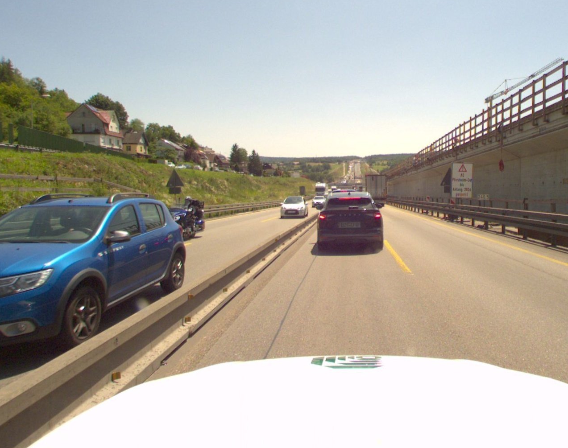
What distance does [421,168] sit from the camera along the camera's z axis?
4803cm

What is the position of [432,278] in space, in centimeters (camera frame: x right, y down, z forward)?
(263, 95, 742)

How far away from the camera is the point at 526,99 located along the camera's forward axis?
18.3m

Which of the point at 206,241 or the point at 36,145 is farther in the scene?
the point at 36,145

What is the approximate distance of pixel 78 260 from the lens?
5242mm

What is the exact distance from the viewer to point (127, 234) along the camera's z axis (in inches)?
237

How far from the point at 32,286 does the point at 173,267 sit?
243 centimetres

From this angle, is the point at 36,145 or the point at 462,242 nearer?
the point at 462,242

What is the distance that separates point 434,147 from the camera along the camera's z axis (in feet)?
130

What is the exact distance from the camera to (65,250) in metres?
5.21

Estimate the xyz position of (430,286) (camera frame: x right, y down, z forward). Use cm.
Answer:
(237, 99, 680)

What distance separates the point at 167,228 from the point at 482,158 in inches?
972

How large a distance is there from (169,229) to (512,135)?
62.6 ft

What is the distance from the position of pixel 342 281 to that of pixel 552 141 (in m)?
14.8

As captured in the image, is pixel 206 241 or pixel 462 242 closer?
pixel 462 242

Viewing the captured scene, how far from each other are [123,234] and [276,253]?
5.12 m

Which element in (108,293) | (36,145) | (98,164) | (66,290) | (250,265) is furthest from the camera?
(98,164)

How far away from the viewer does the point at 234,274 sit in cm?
720

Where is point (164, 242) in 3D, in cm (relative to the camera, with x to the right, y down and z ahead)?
(-176, 26, 689)

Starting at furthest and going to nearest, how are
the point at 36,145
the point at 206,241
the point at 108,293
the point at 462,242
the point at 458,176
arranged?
the point at 36,145
the point at 458,176
the point at 206,241
the point at 462,242
the point at 108,293

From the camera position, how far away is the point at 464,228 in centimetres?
1762

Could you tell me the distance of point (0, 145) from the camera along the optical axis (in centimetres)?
2728

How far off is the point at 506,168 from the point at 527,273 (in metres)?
18.8
